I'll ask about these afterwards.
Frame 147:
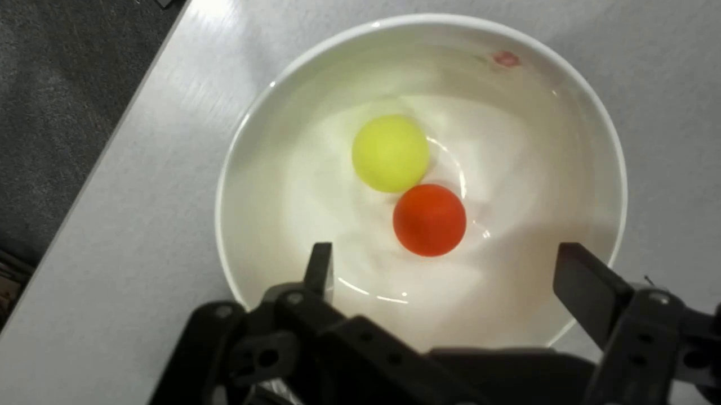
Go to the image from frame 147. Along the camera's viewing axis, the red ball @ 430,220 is 0.214 metres out.
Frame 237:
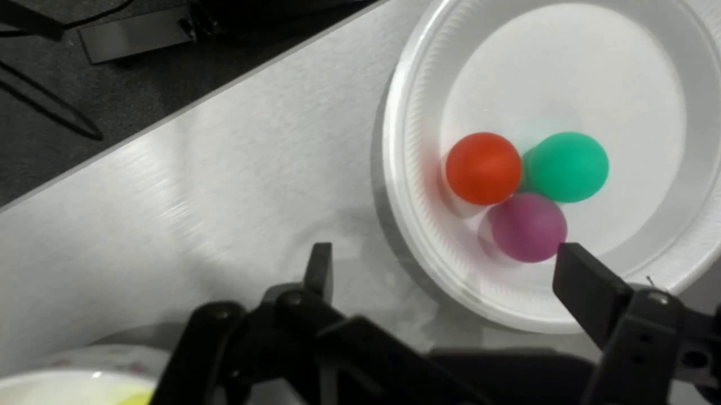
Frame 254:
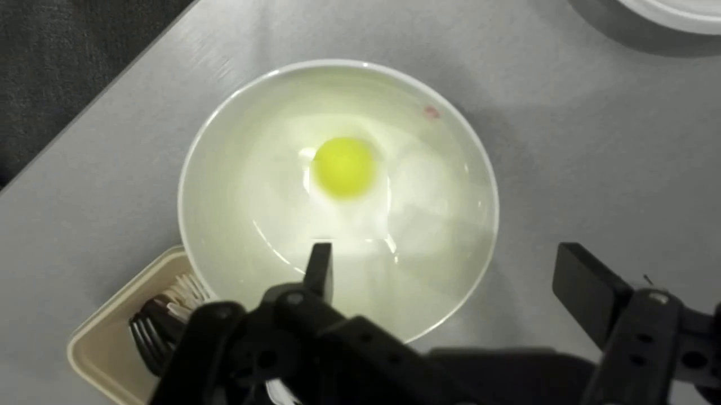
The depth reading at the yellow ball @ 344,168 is 0.250 metres.
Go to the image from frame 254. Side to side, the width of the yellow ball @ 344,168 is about 0.041 metres.
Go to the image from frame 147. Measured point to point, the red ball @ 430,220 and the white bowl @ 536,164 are 0.060 metres apart.
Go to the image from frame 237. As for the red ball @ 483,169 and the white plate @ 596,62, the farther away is the white plate.
